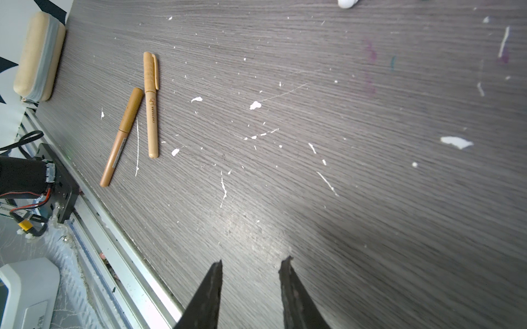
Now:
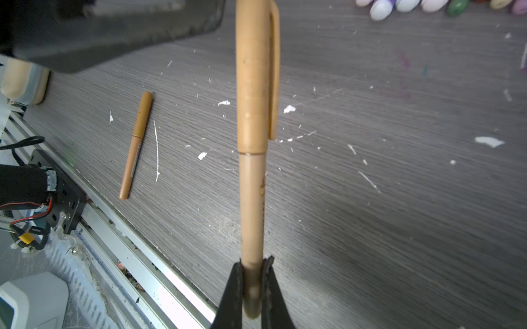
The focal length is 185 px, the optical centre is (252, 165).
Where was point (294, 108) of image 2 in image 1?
[259, 105]
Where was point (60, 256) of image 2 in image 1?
[55, 243]
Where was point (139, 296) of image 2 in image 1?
[115, 286]
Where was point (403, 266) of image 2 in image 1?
[355, 276]
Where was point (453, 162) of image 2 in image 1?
[415, 164]
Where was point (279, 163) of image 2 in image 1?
[242, 161]
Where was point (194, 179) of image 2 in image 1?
[167, 176]
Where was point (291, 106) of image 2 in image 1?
[257, 102]
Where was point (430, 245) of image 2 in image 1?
[385, 256]
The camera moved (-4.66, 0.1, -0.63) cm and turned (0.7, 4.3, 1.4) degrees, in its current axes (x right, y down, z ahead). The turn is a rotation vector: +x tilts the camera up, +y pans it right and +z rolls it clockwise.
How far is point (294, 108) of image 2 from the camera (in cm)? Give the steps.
In image 1: (259, 105)
Lens distortion: small
Corrected for the turn = (259, 105) rotated by (-0.7, -4.3, -1.4) degrees = (244, 107)
Shift in x = 244 − 294 = -50 px
Pixels from centre = 244 − 252 = -8 px
Depth = (focal length × move right − pixels from centre × move ahead) ÷ shift = (185 × (-4.66) − (-8) × (-0.63)) ÷ (-50) = (-862.1 − 5.04) ÷ (-50) = -867.14 ÷ (-50) = 17.3 cm
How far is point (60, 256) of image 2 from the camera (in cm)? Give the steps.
In image 1: (55, 243)
Lens distortion: small, but non-square pixels can throw off triangulation
Estimated depth ≈ 28.0 cm
